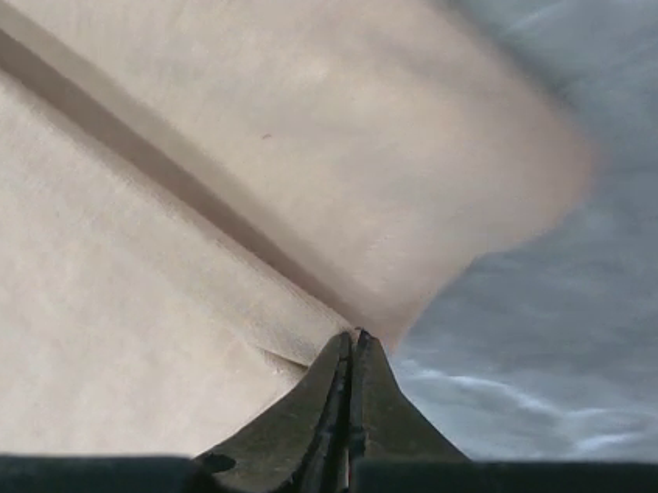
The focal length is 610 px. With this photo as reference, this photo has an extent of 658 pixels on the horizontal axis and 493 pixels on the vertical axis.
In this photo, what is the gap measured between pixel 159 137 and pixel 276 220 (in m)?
0.04

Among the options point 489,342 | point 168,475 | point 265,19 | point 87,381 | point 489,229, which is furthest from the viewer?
point 87,381

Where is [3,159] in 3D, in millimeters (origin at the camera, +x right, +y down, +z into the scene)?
(-82, -22, 162)

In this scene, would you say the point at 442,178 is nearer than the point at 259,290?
Yes

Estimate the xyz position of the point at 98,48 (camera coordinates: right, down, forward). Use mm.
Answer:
(-51, -44, 142)

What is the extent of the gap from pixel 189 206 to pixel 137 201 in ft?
0.04

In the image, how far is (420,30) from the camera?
0.13 meters

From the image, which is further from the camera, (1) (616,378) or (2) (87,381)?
(2) (87,381)

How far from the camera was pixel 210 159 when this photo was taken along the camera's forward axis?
0.15 meters

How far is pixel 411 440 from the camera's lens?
0.08 metres

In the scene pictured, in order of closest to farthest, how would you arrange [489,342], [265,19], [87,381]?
[265,19] < [489,342] < [87,381]

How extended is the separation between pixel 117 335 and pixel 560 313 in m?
0.13

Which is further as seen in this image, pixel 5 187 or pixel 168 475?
pixel 5 187

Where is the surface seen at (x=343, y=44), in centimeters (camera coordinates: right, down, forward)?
(0.3, -4.4, 13.4)

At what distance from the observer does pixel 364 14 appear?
0.13 metres

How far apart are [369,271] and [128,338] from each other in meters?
0.08

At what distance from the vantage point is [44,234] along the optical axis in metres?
0.17

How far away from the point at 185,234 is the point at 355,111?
58mm

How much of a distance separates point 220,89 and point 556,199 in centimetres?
8.4

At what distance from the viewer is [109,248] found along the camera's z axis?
174 mm

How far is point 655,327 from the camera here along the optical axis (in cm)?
16.6

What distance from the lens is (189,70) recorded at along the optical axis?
0.466ft

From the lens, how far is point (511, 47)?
12.9cm
